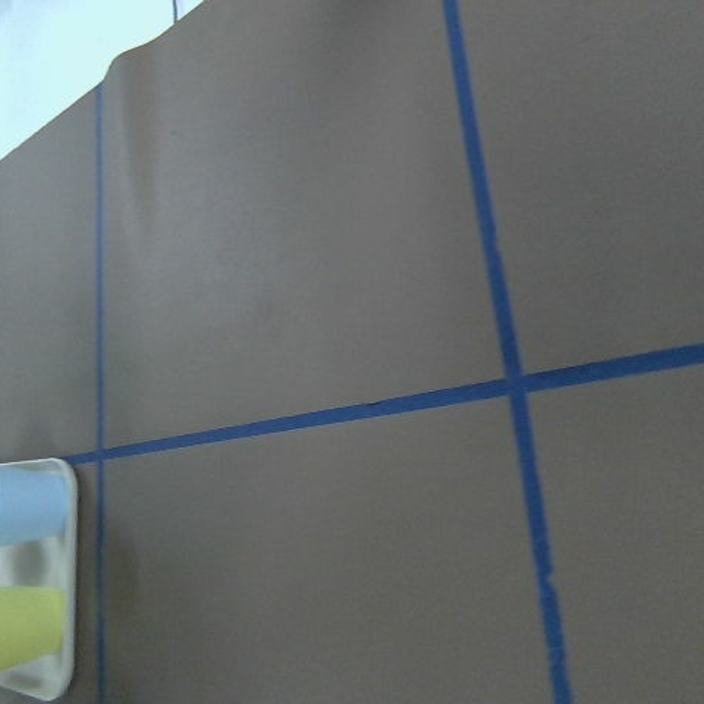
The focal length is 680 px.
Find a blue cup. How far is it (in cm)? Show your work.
Location: (12, 505)
Endpoints: (14, 468), (14, 543)
Size in pixels = 543 − 468 = 75 px
Physical size ≈ 6.5 cm
Distance = focal length × physical size ÷ size in pixels = 680 × 6.5 ÷ 75 = 58.9 cm
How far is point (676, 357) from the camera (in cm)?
32.3
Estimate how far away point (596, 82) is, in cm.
36.8
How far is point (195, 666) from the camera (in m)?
0.509
